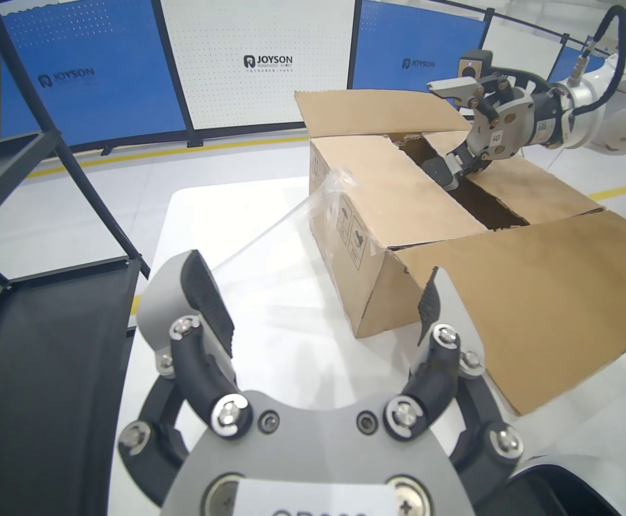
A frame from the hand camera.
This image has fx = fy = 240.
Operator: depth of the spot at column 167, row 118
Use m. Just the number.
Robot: 1.945
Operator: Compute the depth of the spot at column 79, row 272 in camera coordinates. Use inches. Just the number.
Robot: 23.7
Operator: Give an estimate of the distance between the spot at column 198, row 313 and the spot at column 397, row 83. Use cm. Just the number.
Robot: 309.0
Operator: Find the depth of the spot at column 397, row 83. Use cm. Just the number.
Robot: 238.0
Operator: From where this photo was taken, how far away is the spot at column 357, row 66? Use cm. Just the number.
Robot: 215.9
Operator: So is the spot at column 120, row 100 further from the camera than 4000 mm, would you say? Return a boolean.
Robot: false
